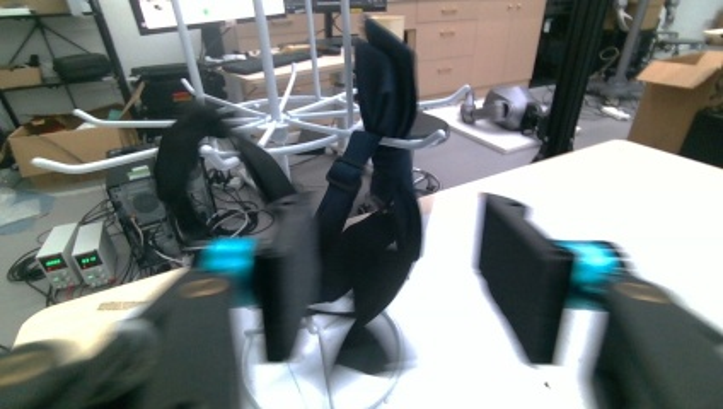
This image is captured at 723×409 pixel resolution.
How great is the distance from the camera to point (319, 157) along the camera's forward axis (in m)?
2.26

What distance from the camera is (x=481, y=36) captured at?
9.790 feet

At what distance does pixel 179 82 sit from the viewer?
241.2cm

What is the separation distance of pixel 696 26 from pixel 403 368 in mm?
4673

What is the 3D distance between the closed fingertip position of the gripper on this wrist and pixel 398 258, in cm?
14.7

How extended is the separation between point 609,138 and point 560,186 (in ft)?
7.58

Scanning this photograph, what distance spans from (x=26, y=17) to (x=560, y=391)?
10.024ft

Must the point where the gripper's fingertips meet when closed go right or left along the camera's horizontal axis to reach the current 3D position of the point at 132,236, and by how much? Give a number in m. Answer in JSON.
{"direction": "left", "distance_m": 0.834}

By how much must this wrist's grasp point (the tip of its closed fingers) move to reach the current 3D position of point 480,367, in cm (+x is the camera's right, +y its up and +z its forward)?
(8.6, -12.5, 18.5)

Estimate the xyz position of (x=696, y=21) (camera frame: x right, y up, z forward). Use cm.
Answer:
(305.4, 166.9, 336.3)

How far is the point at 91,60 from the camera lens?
226.3cm

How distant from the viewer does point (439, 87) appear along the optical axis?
3031 mm

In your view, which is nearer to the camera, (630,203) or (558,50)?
(630,203)

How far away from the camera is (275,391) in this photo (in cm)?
28.5

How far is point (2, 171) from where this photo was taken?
2.20m

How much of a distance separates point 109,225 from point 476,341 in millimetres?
1824

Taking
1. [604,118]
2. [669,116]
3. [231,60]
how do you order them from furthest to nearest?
[604,118]
[669,116]
[231,60]

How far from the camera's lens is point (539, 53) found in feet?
11.03

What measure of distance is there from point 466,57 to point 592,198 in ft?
9.21

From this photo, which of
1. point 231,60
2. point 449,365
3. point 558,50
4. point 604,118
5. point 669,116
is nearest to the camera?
point 449,365

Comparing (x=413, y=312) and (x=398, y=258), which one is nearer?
(x=398, y=258)

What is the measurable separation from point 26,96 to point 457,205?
3008mm

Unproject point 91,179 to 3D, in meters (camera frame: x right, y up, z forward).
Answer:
(-1.541, 0.139, 2.091)

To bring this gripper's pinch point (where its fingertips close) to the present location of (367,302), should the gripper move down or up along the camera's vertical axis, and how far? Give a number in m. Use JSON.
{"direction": "down", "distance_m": 0.066}

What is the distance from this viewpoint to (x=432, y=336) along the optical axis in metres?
0.33

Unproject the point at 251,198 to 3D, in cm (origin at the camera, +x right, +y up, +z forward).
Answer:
(-55.2, 2.8, 185.3)

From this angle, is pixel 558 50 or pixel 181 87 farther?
pixel 558 50
